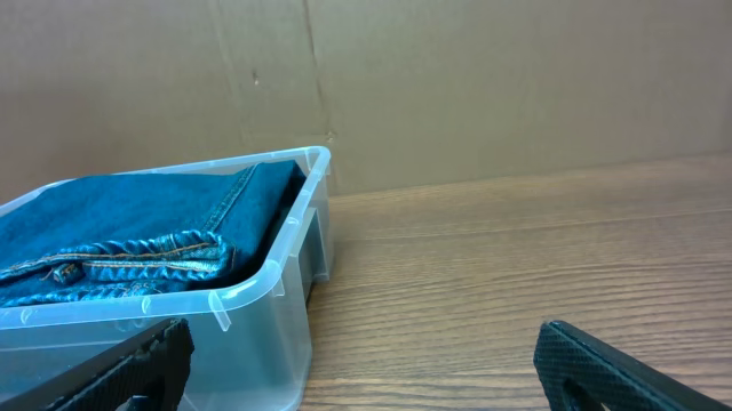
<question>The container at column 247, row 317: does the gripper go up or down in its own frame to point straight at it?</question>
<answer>The gripper should go down.</answer>
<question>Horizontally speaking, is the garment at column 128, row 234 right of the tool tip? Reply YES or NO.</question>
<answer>NO</answer>
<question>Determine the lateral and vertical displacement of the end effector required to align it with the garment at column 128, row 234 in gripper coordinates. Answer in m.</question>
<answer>You'd move 0.187 meters to the left and 0.072 meters down.</answer>
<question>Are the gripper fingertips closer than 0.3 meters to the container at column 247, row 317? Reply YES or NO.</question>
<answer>YES</answer>
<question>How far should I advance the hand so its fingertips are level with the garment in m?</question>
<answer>About 0.182 meters along the axis.</answer>
